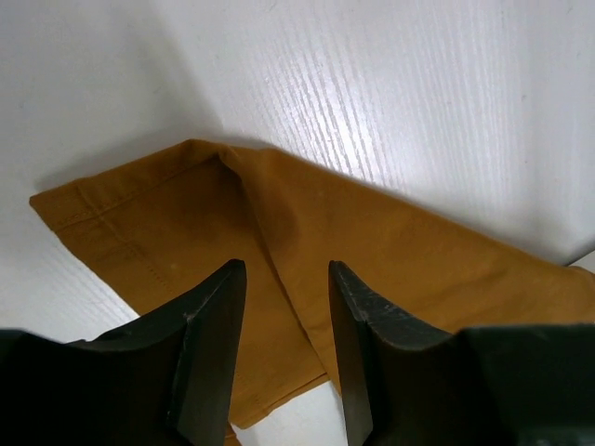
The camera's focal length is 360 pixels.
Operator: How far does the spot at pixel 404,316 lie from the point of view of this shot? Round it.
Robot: That's 3in.
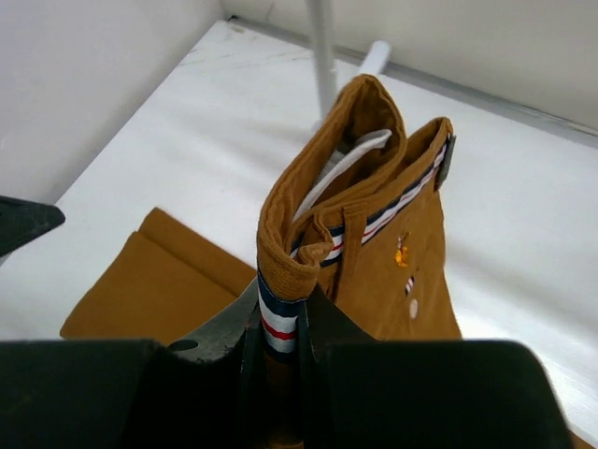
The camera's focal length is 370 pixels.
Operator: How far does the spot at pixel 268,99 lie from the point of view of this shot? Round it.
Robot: That's 24in.
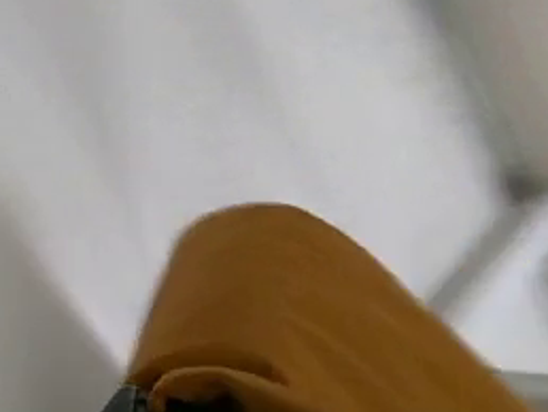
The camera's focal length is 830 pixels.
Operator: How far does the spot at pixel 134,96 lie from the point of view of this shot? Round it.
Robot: That's 17in.
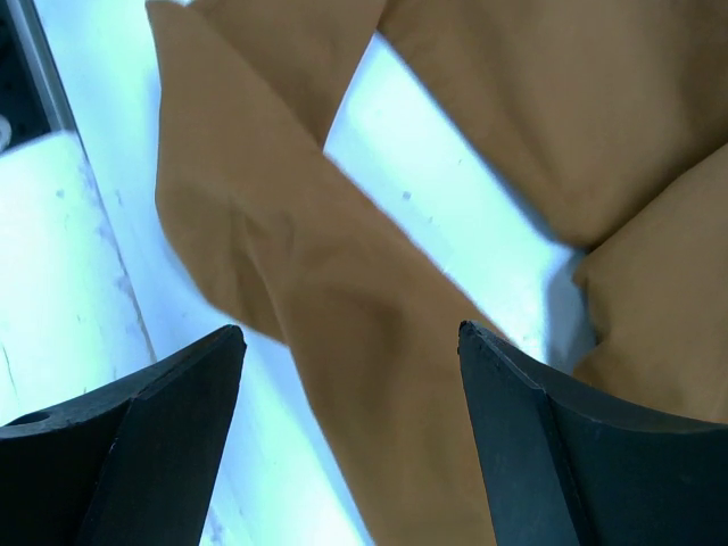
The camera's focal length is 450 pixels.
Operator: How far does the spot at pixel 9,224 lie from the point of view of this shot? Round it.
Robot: That's 13in.
